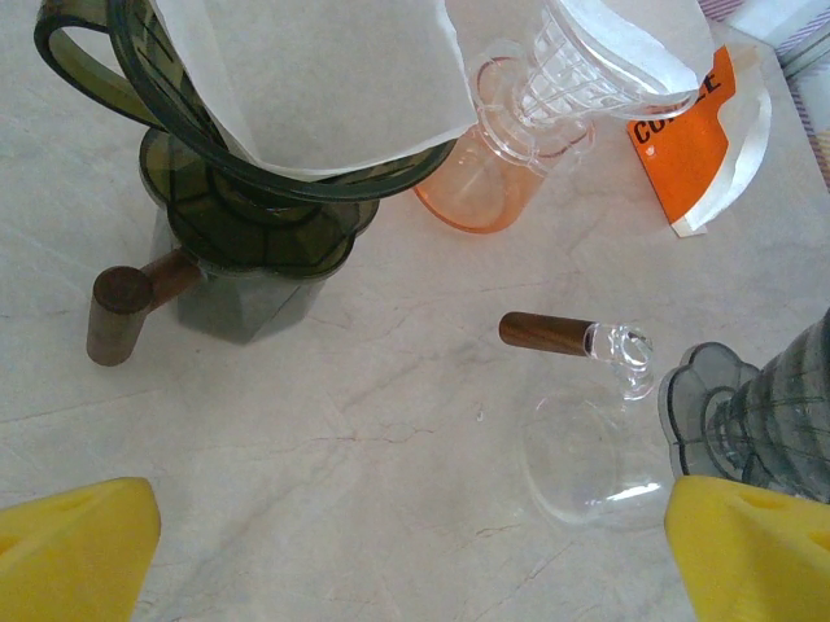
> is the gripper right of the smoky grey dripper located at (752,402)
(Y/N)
N.
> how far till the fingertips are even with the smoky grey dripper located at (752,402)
Something like 0.11 m.
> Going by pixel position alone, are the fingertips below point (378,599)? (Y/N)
N.
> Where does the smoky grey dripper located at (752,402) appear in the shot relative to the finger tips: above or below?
The smoky grey dripper located at (752,402) appears above the finger tips in the shot.
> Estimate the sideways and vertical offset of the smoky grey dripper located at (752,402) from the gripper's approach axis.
The gripper should go 0.15 m right and 0.06 m down.
